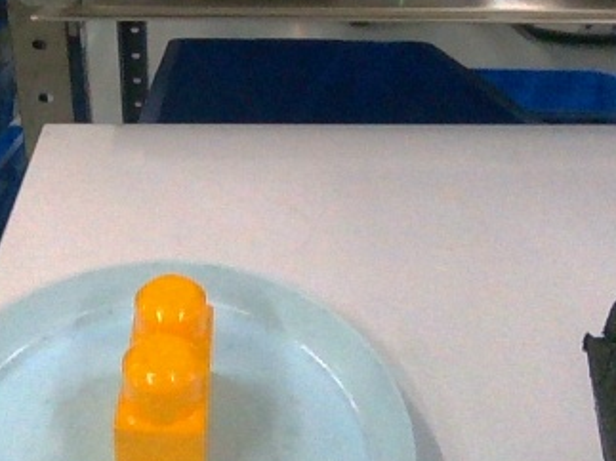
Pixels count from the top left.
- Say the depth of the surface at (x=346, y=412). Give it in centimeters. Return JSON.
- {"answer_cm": 31.7}
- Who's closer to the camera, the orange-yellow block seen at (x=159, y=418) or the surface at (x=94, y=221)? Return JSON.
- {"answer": "orange-yellow block seen at (x=159, y=418)"}
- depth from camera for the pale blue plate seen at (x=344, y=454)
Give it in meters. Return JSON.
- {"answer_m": 0.301}
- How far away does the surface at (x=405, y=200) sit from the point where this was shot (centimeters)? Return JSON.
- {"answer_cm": 46.3}
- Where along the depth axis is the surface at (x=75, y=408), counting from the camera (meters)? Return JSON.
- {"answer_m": 0.306}
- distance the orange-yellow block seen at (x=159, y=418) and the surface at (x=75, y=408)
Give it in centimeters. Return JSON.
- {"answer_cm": 7.1}
